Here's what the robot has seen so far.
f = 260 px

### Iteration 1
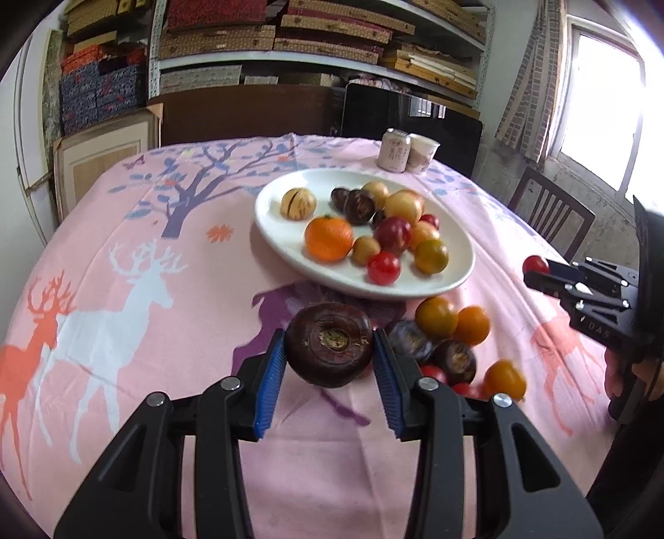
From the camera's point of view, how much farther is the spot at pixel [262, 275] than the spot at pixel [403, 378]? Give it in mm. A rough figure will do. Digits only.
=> 152
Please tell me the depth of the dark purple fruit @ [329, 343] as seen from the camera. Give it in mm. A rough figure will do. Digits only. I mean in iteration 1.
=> 108

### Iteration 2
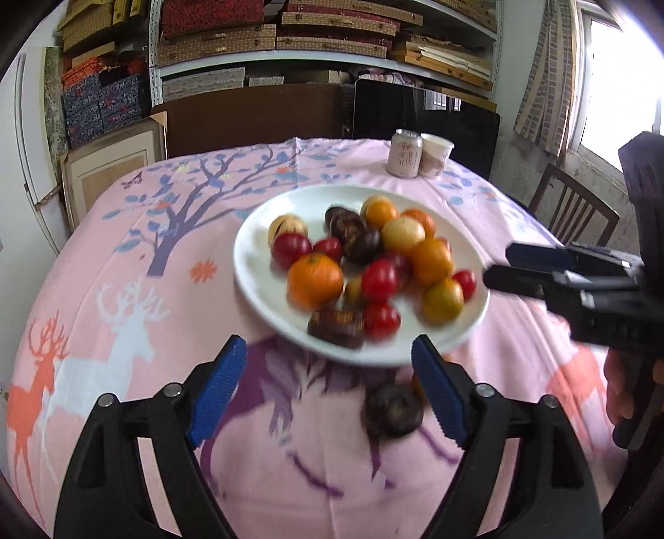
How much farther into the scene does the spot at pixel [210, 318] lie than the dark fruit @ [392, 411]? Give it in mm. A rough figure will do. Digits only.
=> 64
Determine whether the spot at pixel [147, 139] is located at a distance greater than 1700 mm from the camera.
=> No.
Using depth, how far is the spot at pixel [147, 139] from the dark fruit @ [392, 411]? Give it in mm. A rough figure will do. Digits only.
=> 1258

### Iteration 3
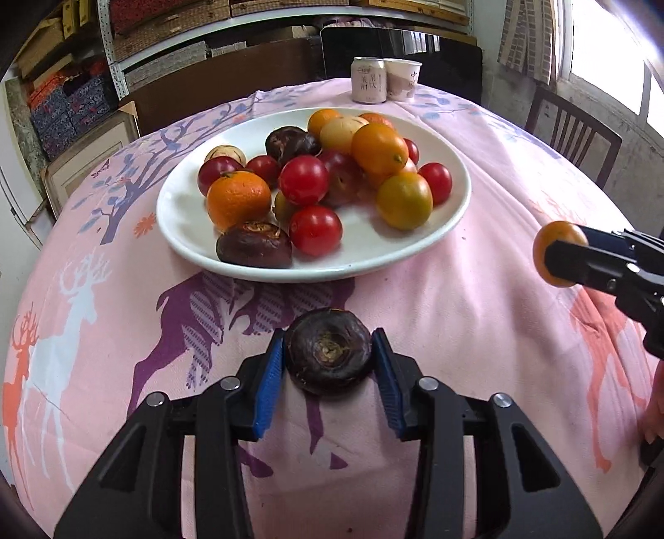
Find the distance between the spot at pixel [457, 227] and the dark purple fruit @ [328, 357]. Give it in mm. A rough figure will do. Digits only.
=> 139
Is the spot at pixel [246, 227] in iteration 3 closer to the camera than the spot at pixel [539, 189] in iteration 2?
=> Yes.
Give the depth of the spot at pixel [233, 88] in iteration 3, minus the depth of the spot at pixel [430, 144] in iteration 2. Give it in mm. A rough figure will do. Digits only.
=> 412
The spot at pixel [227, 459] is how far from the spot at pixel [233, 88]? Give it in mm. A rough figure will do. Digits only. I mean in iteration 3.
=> 1228
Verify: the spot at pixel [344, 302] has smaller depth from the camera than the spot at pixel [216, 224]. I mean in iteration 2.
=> Yes.
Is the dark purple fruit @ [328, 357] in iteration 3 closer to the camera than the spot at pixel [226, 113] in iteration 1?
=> Yes.
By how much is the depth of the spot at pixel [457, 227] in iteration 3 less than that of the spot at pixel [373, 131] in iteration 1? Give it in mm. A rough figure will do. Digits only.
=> 953
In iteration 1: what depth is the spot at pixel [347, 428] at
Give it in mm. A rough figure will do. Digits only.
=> 141
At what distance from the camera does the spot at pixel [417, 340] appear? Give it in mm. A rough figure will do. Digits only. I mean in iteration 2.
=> 111
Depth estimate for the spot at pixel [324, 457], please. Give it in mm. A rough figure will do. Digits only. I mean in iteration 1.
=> 124
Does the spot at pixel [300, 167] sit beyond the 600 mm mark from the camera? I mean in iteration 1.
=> No.
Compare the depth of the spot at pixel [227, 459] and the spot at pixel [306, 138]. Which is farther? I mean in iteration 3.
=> spot at pixel [306, 138]
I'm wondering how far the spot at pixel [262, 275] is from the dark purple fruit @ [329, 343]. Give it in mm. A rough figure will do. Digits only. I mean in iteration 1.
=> 139
